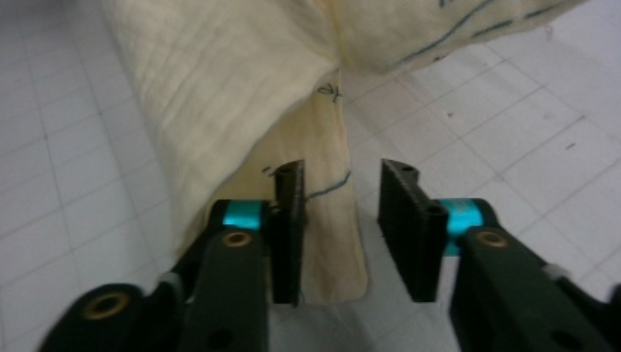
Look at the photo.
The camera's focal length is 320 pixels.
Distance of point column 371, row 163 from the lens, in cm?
11.9 cm.
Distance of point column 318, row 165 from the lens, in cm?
10.7 cm.
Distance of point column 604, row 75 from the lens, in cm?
13.5 cm.
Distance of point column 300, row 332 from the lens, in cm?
9.4 cm.
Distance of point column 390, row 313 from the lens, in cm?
9.5 cm.
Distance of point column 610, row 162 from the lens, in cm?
11.5 cm.
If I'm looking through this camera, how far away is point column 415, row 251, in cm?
7.3 cm.
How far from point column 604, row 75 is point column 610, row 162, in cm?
4.6 cm.
